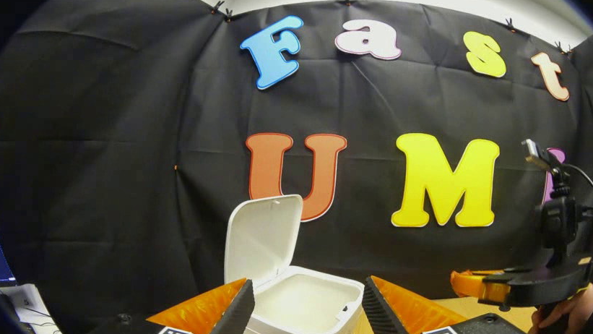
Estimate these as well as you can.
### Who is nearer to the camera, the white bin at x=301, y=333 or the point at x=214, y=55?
the white bin at x=301, y=333

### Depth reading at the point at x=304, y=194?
0.655 m

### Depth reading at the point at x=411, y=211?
0.564 m

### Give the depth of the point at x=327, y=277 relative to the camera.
0.400 m

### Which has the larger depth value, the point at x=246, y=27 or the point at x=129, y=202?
the point at x=246, y=27

